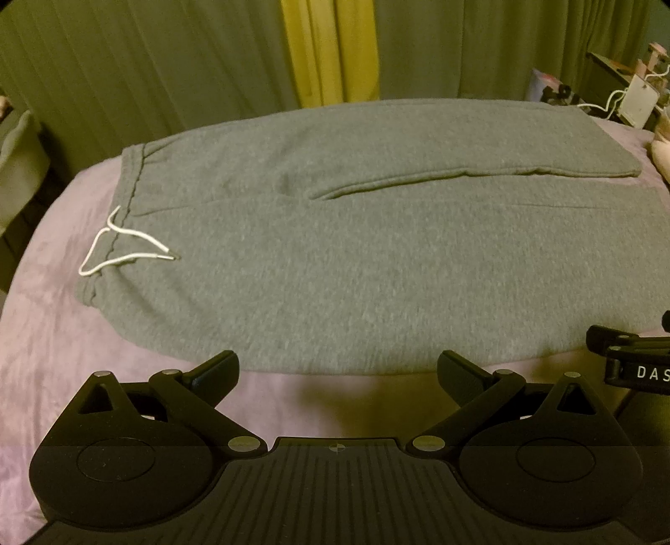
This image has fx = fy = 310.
**Say which is nearer to the lens: point (334, 56) or point (250, 331).**
point (250, 331)

**distance camera the white drawstring seen at (122, 247)**
35.0 centimeters

**How far is point (553, 185) from where the picture was taken?**
38.0 centimeters

